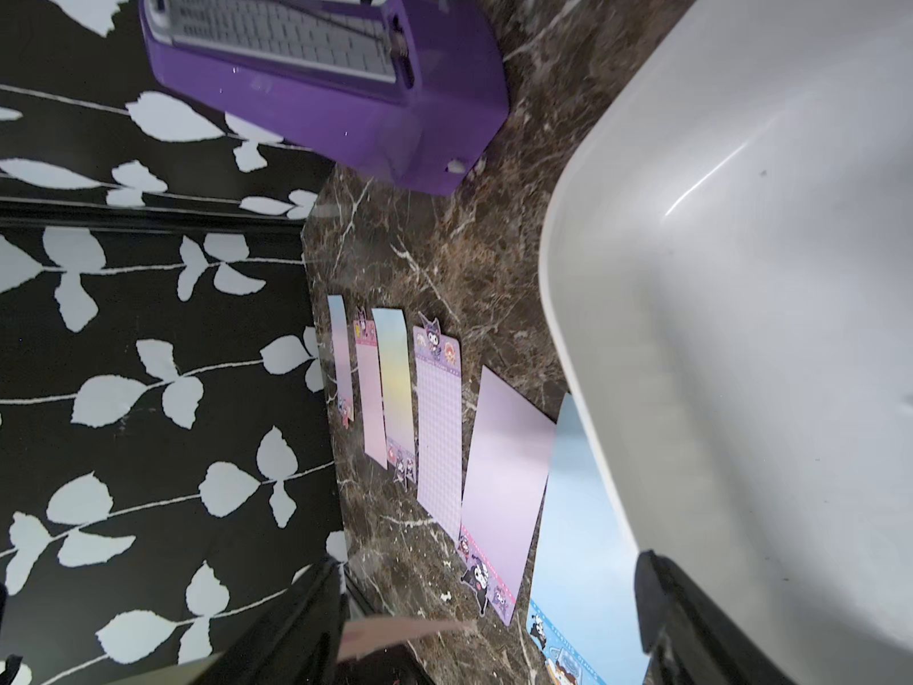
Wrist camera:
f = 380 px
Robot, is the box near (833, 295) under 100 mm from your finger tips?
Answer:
No
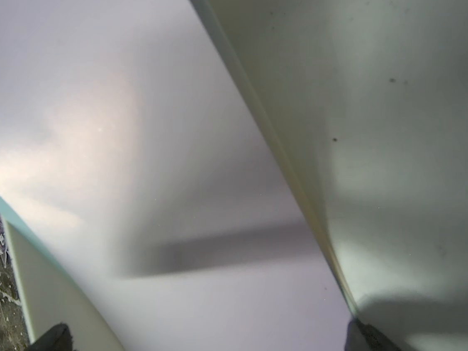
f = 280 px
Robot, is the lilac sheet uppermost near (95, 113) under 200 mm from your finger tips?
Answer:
Yes
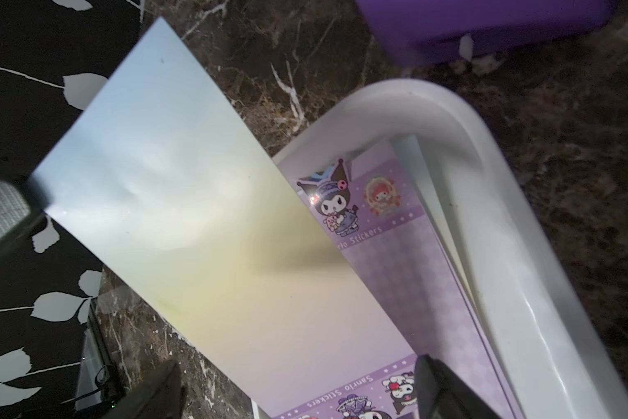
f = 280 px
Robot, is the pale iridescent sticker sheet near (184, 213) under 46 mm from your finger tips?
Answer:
No
